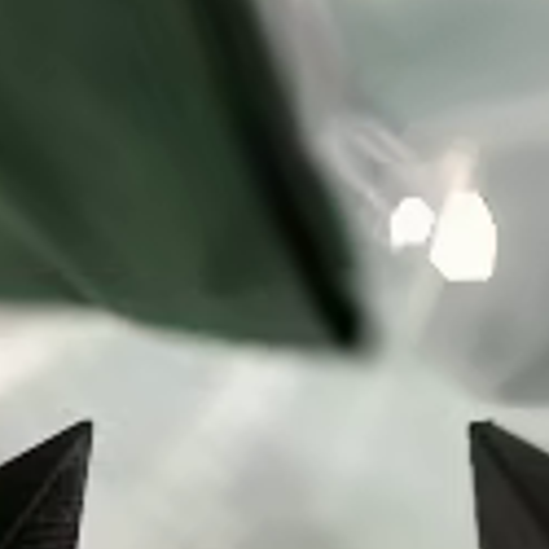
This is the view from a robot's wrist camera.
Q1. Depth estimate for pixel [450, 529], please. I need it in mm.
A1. Pixel [450, 529] is at a depth of 220 millimetres.

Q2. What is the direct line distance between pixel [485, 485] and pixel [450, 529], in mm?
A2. The 3D distance between pixel [485, 485] and pixel [450, 529] comes to 38 millimetres.

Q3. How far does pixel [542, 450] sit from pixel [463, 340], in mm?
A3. Taking depth into account, pixel [463, 340] and pixel [542, 450] are 24 millimetres apart.

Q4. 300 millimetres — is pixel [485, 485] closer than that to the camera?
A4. yes

